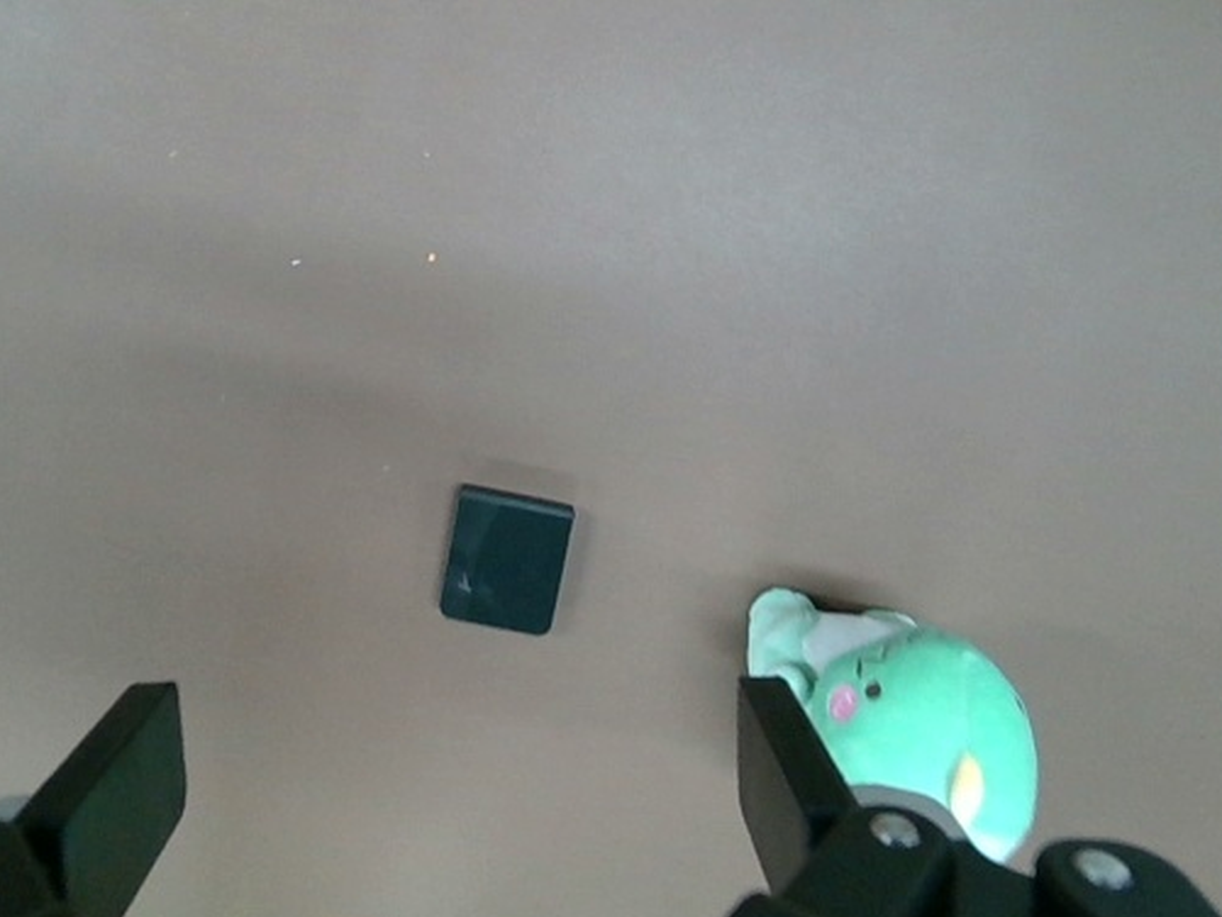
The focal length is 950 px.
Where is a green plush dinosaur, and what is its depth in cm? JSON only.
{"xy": [920, 718], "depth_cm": 41.9}
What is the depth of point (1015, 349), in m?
0.557
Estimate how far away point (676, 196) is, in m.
0.557
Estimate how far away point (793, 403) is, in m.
0.570
